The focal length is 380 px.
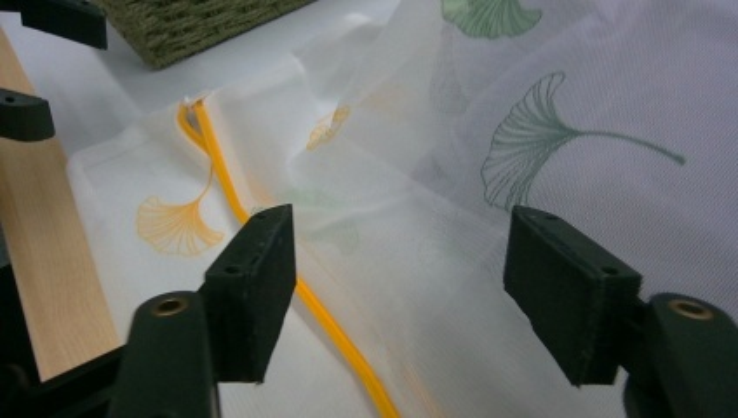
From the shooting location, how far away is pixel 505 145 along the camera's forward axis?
0.480ft

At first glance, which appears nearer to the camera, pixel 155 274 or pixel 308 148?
pixel 155 274

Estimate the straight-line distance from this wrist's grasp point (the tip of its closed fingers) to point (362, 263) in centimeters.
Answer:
4.9

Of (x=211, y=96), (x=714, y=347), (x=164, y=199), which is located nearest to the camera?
(x=714, y=347)

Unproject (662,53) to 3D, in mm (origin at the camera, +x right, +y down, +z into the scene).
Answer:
(92, -48, 117)

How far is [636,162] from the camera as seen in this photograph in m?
0.115

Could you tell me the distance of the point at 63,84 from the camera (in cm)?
27.4

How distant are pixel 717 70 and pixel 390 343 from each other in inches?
5.15

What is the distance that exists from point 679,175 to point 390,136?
127mm

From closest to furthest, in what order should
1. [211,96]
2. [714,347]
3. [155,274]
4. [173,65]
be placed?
[714,347] → [155,274] → [211,96] → [173,65]

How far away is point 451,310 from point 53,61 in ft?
1.168

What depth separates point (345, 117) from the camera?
0.713 ft

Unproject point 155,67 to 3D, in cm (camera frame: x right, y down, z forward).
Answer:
(-15.2, -10.2, 27.0)

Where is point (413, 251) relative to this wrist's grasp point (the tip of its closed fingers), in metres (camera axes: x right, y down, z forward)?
(0.011, 0.012, 0.047)

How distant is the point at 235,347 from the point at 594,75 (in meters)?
0.136

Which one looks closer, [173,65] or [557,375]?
[557,375]

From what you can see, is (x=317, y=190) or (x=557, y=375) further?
(x=317, y=190)

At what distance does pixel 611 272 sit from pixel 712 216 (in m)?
0.057

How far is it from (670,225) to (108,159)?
0.848 feet

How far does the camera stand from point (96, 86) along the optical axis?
267mm

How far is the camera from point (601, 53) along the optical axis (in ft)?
0.417

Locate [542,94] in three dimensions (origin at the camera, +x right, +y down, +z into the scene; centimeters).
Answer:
(6.4, -4.2, 13.8)

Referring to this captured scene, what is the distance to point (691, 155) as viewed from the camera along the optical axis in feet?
0.352

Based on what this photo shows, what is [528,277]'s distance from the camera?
0.093 meters

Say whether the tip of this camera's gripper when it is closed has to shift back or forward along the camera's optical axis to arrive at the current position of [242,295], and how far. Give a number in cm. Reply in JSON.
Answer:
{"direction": "back", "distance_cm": 4.6}

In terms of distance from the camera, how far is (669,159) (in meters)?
0.111

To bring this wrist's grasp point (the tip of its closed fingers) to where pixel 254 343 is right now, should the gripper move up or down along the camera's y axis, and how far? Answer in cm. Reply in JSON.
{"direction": "down", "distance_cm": 1.8}
